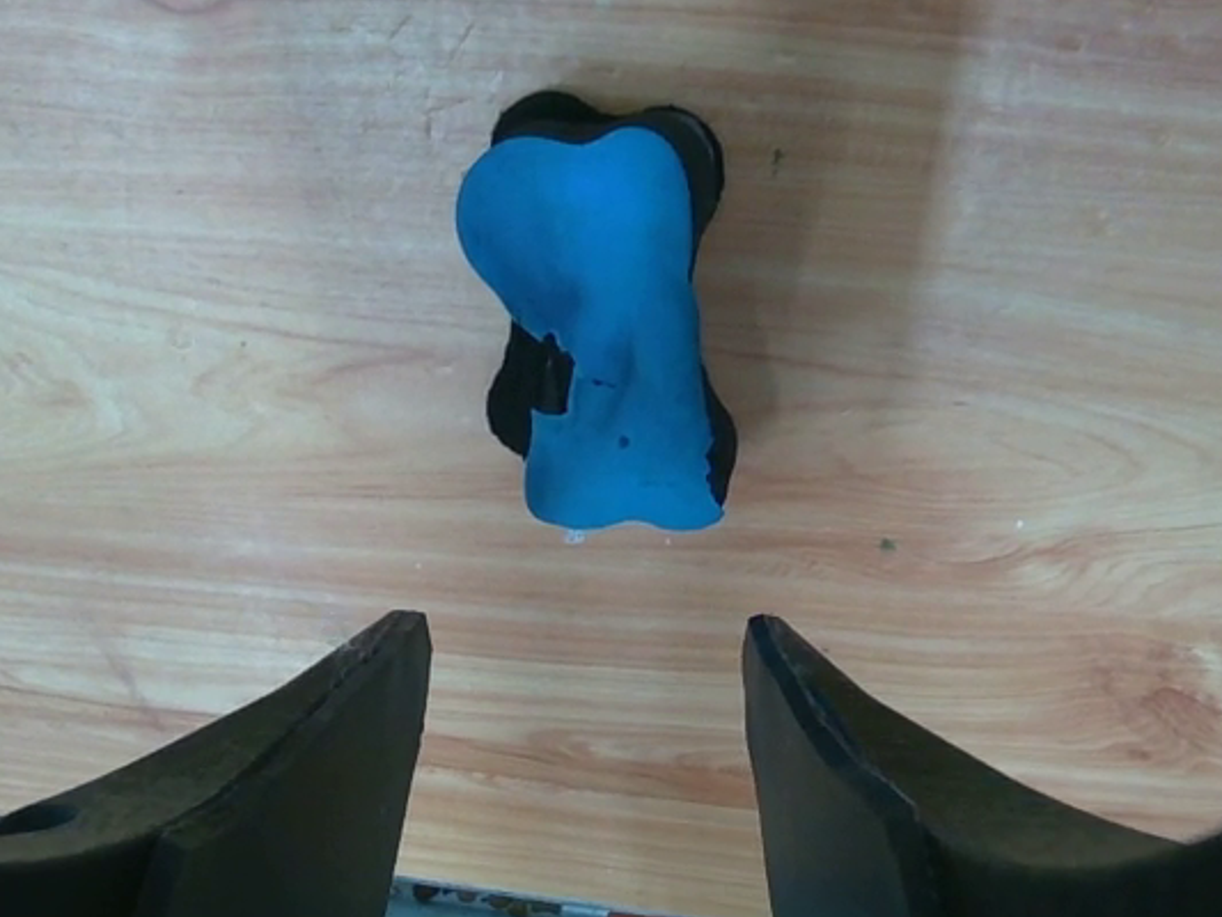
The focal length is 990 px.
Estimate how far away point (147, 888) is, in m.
0.064
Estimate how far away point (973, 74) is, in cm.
14.4
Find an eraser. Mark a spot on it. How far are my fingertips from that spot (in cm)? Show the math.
Where the fingertips would meet: at (584, 635), depth ≈ 14.9 cm
Eraser: at (601, 363), depth ≈ 15.8 cm
Ahead = object depth − fingertip depth = 15.8 − 14.9 = 0.9 cm
Right of the fingertips ≈ 0.2 cm
Down from the fingertips ≈ -4.2 cm
Straight-line distance = √(ahead² + right² + down²) = √(0.9² + 0.2² + (-4.2)²) = 4.3 cm
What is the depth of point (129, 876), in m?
0.061
